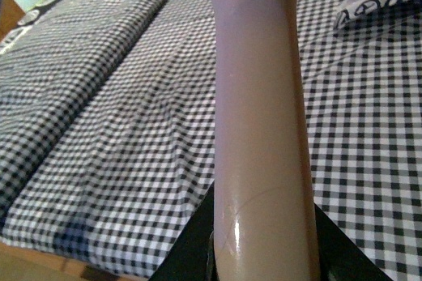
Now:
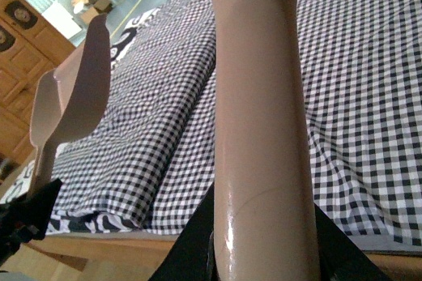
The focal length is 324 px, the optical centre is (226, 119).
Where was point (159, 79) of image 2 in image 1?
[58, 64]
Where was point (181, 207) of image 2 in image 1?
[36, 219]
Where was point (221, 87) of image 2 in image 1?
moved
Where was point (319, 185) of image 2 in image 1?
[167, 226]
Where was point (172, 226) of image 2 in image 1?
[22, 238]
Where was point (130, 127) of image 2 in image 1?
[11, 113]
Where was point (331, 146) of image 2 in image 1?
[191, 186]
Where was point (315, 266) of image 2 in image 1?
on the gripper
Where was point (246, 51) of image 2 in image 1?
moved
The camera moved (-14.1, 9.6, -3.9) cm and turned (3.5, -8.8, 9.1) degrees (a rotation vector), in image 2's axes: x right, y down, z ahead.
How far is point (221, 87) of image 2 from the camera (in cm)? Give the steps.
Match in image 1: it moved, so can't triangulate
Depth ≈ 8.3 cm
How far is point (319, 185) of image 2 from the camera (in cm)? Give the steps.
Match in image 1: (167, 226)
Lens distortion: small
Without the rotation = (167, 226) rotated by (-3.5, 8.8, -9.1) degrees = (236, 251)
Shift in x = 236 - 319 = -83 px
Pixels from centre = 236 - 226 = 10 px
Depth = (focal length · move right - pixels from centre · move ahead) / shift = (324 · (-14.1) - 10 · (-3.9)) / (-83) = (-4568.4 - (-39)) / (-83) = -4529.4 / (-83) = 54.6 cm
